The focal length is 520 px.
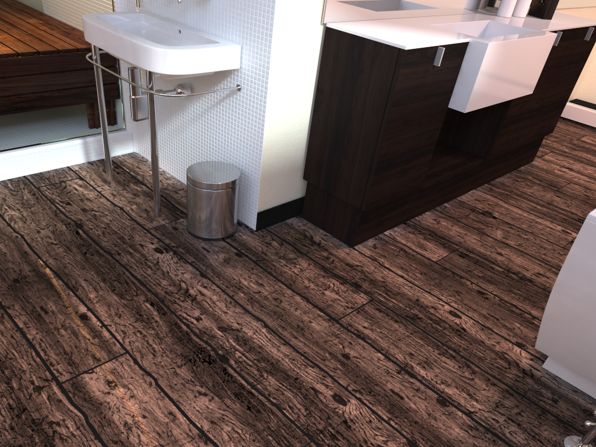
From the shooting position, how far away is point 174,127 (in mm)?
2453

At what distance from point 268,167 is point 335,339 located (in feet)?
2.54

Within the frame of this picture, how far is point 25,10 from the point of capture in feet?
7.07

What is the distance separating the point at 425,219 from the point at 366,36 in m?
1.02

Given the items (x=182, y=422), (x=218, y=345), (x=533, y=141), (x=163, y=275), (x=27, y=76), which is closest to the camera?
(x=182, y=422)

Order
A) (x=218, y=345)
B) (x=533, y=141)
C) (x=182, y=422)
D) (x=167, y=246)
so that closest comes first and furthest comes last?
(x=182, y=422), (x=218, y=345), (x=167, y=246), (x=533, y=141)

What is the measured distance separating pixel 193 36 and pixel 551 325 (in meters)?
1.64

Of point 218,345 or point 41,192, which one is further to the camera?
point 41,192

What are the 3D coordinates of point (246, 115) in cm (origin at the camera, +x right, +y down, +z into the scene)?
(-20, -51, 203)

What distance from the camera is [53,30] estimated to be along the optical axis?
7.44ft

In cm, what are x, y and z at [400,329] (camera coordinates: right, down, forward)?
(37, 30, 184)

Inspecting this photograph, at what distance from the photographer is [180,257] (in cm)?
205

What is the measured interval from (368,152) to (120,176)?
4.27 ft

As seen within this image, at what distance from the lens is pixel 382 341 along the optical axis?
1777mm

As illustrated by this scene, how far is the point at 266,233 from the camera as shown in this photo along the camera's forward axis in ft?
7.46

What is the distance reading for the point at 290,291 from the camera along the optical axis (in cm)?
195

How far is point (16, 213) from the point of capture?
219 centimetres

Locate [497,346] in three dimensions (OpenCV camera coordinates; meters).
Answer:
(0.70, 0.36, 1.82)

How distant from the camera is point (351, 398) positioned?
1.56 m

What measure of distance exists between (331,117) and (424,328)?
888 millimetres

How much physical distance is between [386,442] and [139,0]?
171 centimetres

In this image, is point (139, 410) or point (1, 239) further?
point (1, 239)

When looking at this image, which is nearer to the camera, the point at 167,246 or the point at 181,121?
the point at 167,246
